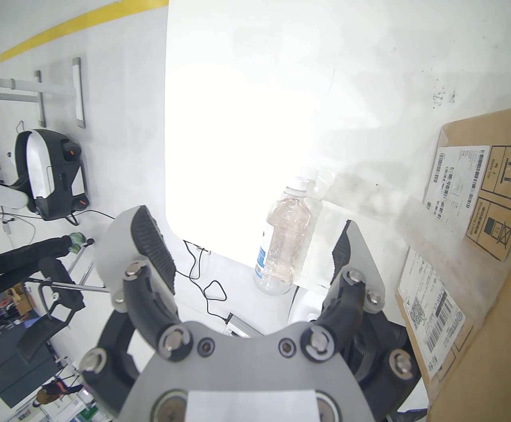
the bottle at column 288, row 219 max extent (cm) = 18.3
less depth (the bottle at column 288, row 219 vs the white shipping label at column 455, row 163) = white shipping label
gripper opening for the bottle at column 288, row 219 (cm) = 6.6
